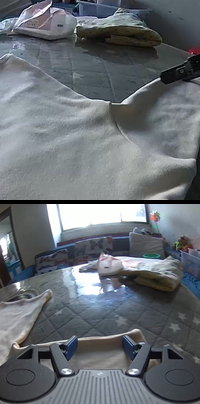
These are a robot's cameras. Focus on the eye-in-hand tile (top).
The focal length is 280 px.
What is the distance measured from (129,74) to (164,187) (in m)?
0.266

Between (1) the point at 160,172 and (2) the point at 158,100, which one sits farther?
(2) the point at 158,100

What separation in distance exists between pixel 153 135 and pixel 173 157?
35 mm

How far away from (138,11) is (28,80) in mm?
1452

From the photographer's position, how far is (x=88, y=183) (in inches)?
7.78

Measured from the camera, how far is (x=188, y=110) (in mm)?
328

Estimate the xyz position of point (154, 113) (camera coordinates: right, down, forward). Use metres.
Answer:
(0.061, 0.014, 0.312)

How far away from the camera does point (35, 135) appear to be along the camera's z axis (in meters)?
0.247

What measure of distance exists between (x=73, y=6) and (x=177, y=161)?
1917 millimetres

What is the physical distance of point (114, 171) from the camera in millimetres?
212

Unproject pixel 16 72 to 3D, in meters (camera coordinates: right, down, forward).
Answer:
(-0.111, -0.039, 0.364)

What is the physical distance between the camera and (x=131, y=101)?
1.015ft

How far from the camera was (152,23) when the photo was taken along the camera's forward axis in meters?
1.852

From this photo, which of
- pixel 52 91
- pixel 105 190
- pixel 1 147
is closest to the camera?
pixel 105 190

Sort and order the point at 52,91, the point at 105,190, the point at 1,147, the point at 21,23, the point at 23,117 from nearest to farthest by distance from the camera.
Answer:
1. the point at 105,190
2. the point at 1,147
3. the point at 23,117
4. the point at 52,91
5. the point at 21,23

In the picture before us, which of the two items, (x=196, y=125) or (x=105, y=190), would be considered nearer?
(x=105, y=190)

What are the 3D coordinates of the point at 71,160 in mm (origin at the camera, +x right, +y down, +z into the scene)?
(-23, 49, 220)

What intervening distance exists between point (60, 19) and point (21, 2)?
65.69 inches

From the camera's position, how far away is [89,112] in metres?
0.287

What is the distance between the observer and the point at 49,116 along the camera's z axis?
0.920 ft

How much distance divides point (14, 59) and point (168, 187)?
285mm

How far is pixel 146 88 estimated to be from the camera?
0.353 m

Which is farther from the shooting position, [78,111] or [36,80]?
[36,80]
